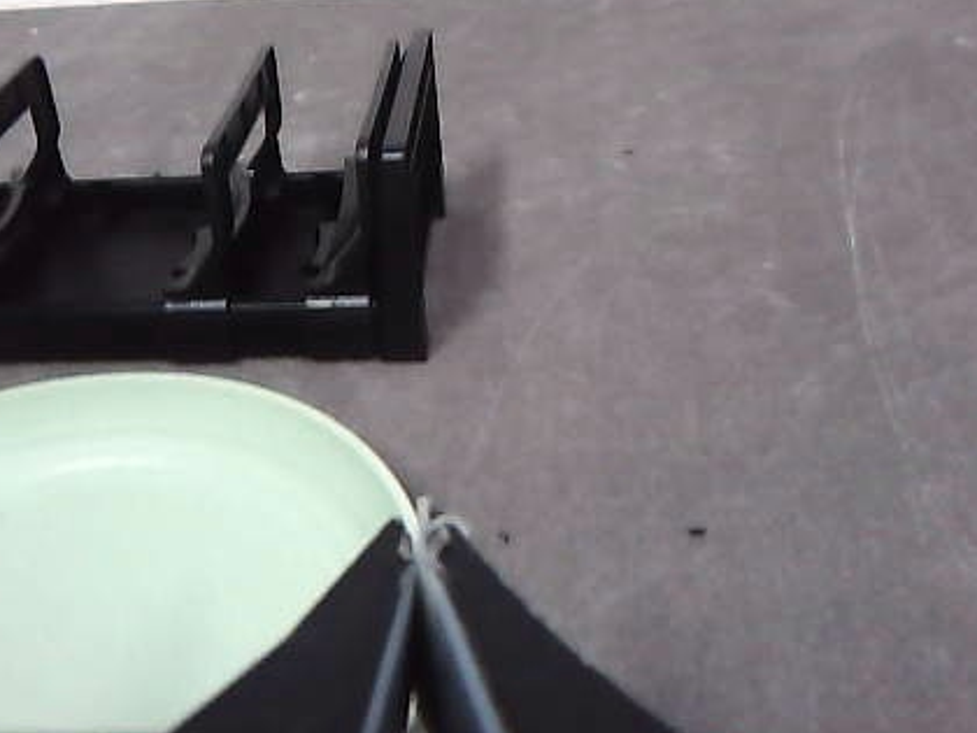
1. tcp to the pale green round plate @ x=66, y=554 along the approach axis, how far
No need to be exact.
13 centimetres
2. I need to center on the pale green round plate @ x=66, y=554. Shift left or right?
left
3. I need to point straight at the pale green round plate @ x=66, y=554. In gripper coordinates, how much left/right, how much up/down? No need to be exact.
left by 10 centimetres; down by 8 centimetres
